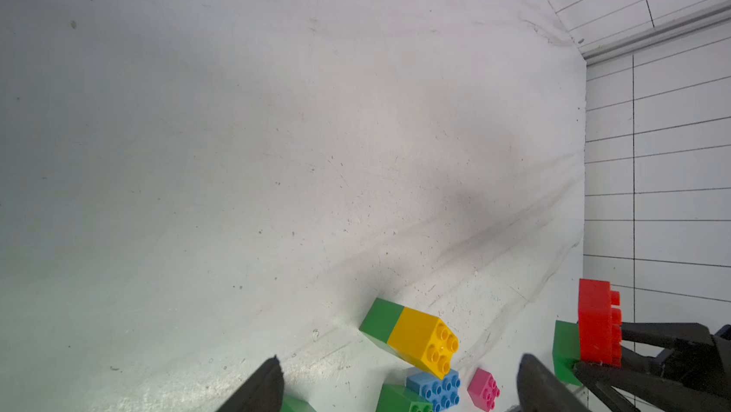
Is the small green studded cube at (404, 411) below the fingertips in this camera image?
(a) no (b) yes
b
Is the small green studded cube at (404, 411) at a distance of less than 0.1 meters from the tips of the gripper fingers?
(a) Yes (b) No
b
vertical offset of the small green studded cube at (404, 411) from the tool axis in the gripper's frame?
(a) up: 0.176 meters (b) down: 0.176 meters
b
